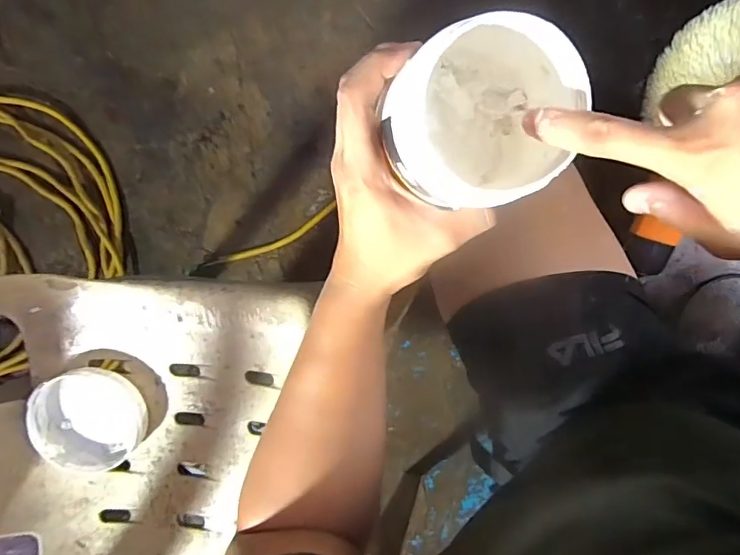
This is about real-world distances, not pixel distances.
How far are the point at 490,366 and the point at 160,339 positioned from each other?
333 millimetres

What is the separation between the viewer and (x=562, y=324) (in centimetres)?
47.6

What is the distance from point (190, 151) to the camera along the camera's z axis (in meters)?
0.855

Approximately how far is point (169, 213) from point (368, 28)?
44.5cm

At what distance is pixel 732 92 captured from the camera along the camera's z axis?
0.192 metres

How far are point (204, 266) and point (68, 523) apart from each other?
42.6 centimetres

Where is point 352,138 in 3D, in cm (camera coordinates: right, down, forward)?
(-0.9, -8.2, 29.3)

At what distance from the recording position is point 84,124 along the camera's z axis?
0.869 m

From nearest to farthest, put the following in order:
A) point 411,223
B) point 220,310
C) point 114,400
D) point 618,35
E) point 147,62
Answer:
point 411,223 < point 220,310 < point 114,400 < point 618,35 < point 147,62

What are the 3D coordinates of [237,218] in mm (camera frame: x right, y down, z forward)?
(-215, -97, 837)

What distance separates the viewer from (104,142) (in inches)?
34.31

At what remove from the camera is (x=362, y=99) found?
11.11 inches

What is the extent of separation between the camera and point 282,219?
0.828m

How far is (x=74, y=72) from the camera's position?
2.792 feet

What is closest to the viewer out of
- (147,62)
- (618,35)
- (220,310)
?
(220,310)

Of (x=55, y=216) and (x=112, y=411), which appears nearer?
(x=112, y=411)

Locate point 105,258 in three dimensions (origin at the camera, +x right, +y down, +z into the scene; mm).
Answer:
(-433, -31, 861)

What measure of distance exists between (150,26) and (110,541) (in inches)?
29.18

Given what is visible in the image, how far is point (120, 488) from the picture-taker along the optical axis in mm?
496

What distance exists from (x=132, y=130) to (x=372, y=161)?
70.9cm

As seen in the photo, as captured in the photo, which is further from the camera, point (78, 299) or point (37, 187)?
point (37, 187)

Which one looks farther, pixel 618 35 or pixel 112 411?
pixel 618 35

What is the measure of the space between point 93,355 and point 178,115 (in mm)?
504
